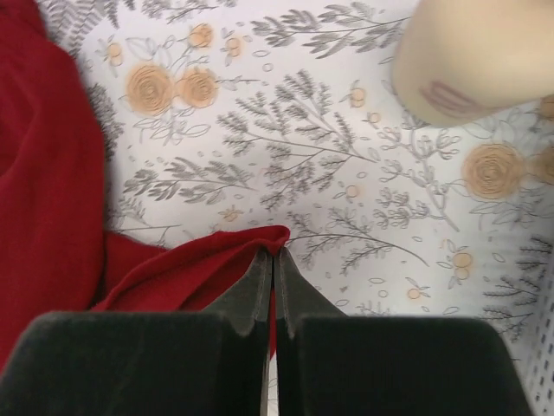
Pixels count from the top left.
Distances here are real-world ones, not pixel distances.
**Question:** Distance between the spot at [486, 339] and the spot at [322, 307] please
**Answer:** about 5.2 centimetres

**Question:** What's the depth to the spot at [132, 211]?
**Answer:** about 28.1 centimetres

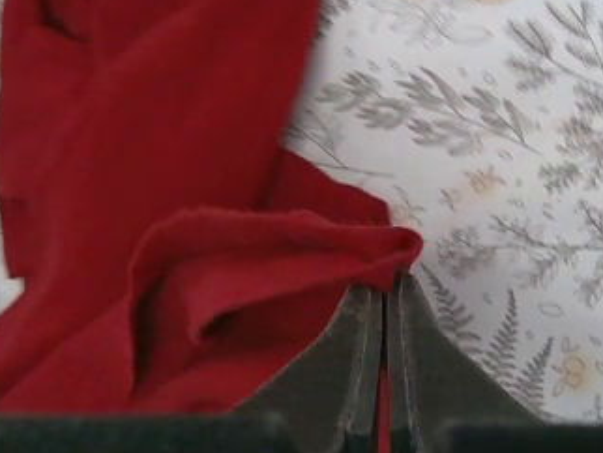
**Question:** Distance between the spot at [553, 0] and the spot at [441, 401] please
**Answer:** about 29.4 centimetres

**Question:** What's the depth to the spot at [278, 55]?
**Answer:** about 34.6 centimetres

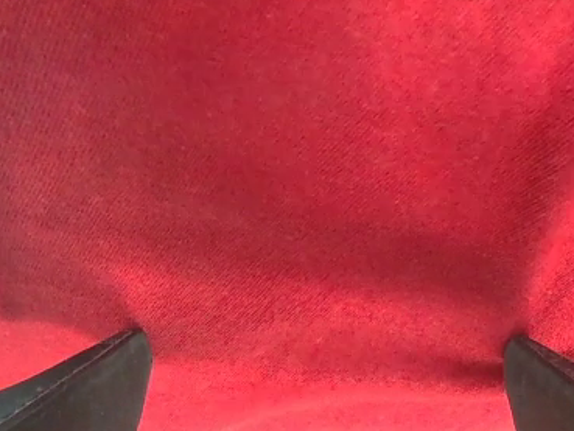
**Question:** Distance between the spot at [532, 416] and the spot at [61, 108] please
**Answer:** about 10.9 centimetres

**Question:** What's the depth to the spot at [148, 422]?
**Answer:** about 17.0 centimetres

